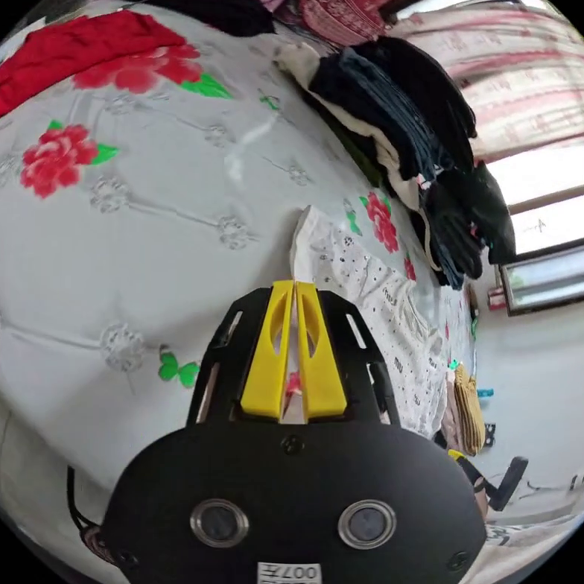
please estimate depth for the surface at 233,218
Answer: 0.228 metres
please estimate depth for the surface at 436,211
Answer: 0.648 metres
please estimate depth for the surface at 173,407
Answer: 0.154 metres
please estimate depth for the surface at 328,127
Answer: 0.426 metres
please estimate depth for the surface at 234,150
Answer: 0.239 metres
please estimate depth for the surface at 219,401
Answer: 0.063 metres
